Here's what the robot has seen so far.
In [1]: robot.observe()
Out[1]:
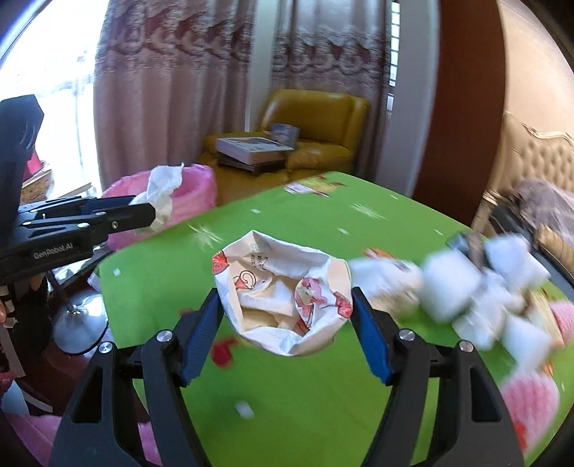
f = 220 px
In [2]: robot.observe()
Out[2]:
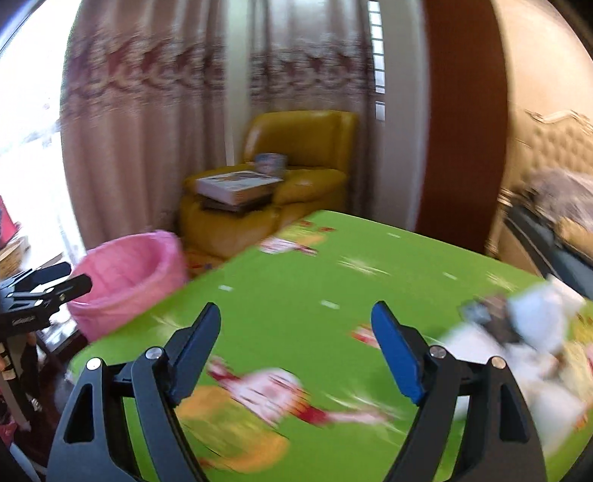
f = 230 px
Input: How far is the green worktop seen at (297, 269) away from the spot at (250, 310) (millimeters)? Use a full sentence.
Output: The real-world distance between the green worktop seen at (297, 269) and the spot at (250, 310) is approximately 105 mm.
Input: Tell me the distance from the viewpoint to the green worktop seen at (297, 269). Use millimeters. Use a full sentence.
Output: The estimated depth of the green worktop seen at (297, 269) from the camera is 352 mm.
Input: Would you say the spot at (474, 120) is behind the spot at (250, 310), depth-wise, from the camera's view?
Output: yes
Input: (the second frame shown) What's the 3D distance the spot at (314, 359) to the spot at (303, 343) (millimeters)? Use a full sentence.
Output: Measured in 3D, the distance from the spot at (314, 359) to the spot at (303, 343) is 23 mm.
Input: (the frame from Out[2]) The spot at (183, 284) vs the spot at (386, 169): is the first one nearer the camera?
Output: yes
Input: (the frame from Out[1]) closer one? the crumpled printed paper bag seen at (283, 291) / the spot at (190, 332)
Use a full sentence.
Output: Comparing how far the crumpled printed paper bag seen at (283, 291) and the spot at (190, 332) are from the camera, the nearer is the spot at (190, 332).
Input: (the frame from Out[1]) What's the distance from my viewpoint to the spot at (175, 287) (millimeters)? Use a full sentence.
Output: The depth of the spot at (175, 287) is 217 mm.
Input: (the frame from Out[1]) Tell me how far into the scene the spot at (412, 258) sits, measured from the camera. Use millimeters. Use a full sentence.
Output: The spot at (412, 258) has a depth from the camera of 283 mm.
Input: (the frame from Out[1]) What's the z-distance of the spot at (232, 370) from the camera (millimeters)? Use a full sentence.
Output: The camera sees the spot at (232, 370) at a depth of 150 mm.
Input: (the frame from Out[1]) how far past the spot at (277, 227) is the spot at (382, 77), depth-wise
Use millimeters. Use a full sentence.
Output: The offset in depth of the spot at (382, 77) relative to the spot at (277, 227) is 916 mm.
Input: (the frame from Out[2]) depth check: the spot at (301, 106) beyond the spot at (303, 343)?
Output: yes
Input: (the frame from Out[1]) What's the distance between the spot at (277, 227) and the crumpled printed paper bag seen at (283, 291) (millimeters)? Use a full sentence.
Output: The 3D distance between the spot at (277, 227) and the crumpled printed paper bag seen at (283, 291) comes to 223 mm.
